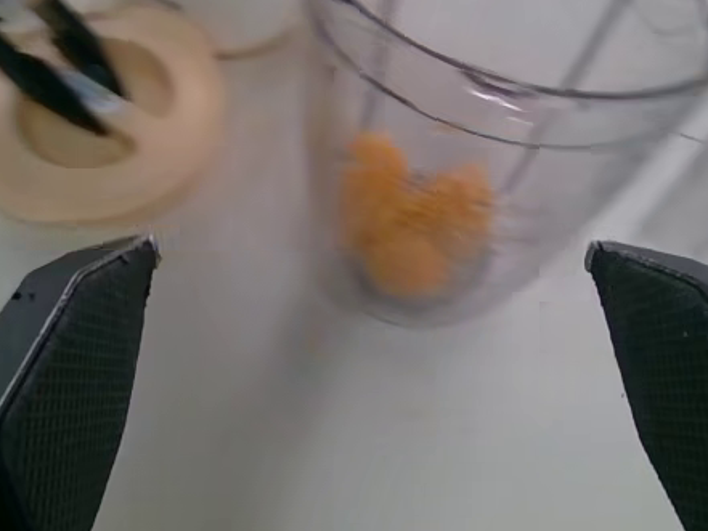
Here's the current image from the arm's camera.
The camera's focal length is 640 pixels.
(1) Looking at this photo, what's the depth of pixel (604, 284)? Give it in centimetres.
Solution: Roughly 10.0 cm.
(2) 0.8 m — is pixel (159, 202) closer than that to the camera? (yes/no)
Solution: yes
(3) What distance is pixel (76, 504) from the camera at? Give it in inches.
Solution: The depth is 2.7 in.
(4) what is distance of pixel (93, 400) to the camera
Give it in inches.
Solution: The depth is 2.9 in.
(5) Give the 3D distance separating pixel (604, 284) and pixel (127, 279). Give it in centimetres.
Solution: Looks like 7.1 cm.
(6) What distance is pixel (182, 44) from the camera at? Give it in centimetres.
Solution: 34.6 cm from the camera.
